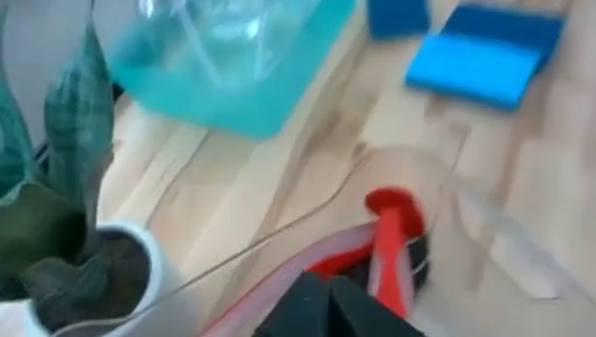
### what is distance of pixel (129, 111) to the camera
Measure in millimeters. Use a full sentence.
The depth of pixel (129, 111) is 517 mm.

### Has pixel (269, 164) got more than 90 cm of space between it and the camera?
Nope.

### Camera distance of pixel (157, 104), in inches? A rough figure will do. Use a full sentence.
The depth of pixel (157, 104) is 19 in.

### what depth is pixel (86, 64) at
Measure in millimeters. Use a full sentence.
From where the picture was taken, pixel (86, 64) is about 250 mm away.

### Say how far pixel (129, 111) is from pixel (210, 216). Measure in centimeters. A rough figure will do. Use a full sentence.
The Euclidean distance from pixel (129, 111) to pixel (210, 216) measures 18 cm.

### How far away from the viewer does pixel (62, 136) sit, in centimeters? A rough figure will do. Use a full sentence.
The estimated depth of pixel (62, 136) from the camera is 25 cm.

